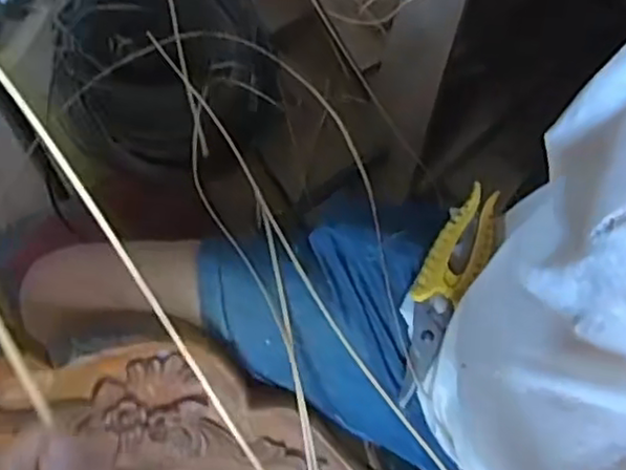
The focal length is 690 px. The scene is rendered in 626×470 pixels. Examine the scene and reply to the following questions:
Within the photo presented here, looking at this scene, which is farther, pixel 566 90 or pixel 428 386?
pixel 566 90

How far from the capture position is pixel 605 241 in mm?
292

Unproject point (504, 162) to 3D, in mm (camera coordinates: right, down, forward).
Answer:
(275, -105, 978)

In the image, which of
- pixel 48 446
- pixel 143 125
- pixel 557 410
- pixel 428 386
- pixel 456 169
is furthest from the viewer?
pixel 456 169

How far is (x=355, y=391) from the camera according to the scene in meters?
0.545

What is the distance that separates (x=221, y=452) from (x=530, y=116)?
2.326 feet

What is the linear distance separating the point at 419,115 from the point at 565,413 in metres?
0.683

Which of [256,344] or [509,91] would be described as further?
[509,91]

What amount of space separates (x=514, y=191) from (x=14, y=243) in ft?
2.371

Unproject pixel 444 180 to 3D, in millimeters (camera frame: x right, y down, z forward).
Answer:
(185, -76, 967)

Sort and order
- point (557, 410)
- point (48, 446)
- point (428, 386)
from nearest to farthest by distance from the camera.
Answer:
point (48, 446)
point (557, 410)
point (428, 386)

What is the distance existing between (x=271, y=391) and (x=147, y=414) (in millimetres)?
98

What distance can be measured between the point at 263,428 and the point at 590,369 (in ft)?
0.992

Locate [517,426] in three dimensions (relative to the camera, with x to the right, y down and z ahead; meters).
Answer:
(0.113, 0.105, 0.375)

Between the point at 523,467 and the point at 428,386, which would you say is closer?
the point at 523,467

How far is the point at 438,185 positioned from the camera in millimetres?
968

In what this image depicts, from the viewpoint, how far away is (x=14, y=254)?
3.352 feet

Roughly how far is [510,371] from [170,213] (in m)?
0.735

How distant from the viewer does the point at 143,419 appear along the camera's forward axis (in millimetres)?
499

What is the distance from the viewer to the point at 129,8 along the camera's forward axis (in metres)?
0.937

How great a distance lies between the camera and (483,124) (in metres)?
1.003

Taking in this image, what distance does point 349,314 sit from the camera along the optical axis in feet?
1.731

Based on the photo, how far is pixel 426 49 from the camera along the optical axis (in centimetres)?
97.0
